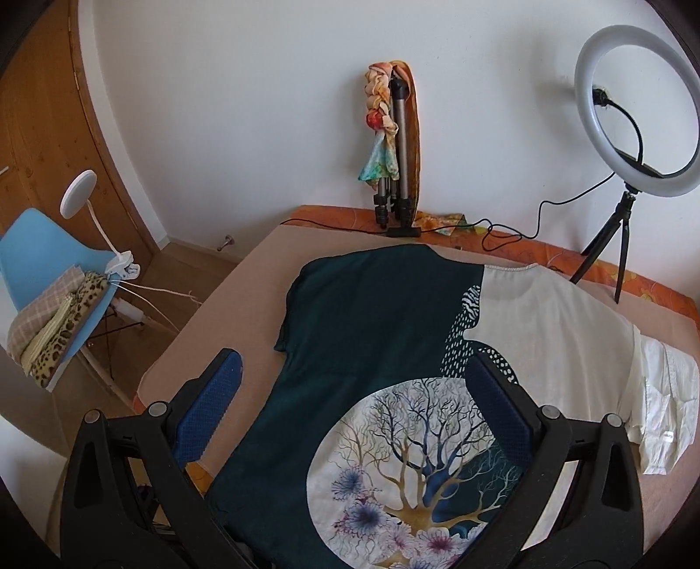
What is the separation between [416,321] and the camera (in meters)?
0.379

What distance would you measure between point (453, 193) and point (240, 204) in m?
0.690

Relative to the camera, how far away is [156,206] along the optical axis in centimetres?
124.3

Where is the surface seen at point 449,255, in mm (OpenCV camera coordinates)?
(179, -39, 474)

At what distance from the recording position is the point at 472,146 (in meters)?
0.412

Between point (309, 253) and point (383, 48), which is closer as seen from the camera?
point (383, 48)

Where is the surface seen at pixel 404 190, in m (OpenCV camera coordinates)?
(0.098, -0.163, 0.486)

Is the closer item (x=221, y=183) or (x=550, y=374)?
(x=550, y=374)

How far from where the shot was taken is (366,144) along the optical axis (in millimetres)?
509

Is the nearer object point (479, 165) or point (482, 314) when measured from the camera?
point (482, 314)

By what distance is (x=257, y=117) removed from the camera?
0.563 m

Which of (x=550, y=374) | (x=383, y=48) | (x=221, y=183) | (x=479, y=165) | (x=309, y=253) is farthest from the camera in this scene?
(x=221, y=183)

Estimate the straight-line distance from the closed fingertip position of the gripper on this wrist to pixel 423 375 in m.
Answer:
0.229

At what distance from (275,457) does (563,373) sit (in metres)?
0.395

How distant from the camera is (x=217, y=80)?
1.676 ft

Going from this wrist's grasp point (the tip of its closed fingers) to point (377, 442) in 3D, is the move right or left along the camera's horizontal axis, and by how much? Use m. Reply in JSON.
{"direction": "right", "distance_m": 0.028}

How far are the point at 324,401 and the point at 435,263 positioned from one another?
0.949 ft

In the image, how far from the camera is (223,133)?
25.43 inches

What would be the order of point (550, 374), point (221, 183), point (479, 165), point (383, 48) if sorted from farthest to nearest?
1. point (221, 183)
2. point (479, 165)
3. point (383, 48)
4. point (550, 374)

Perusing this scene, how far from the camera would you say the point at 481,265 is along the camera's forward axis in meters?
0.436

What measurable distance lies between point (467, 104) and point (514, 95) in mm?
88

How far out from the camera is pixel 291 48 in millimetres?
396

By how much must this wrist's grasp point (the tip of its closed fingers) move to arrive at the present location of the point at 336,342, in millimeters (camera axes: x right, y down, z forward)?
(-24, 57, 244)

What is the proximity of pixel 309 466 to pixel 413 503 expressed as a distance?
4.99 inches

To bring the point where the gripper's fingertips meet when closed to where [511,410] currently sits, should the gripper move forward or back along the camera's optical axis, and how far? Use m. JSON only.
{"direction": "back", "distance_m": 0.057}

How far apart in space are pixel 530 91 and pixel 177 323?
4.520ft

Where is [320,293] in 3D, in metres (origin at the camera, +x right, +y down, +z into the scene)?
(-0.051, 0.029, 0.443)
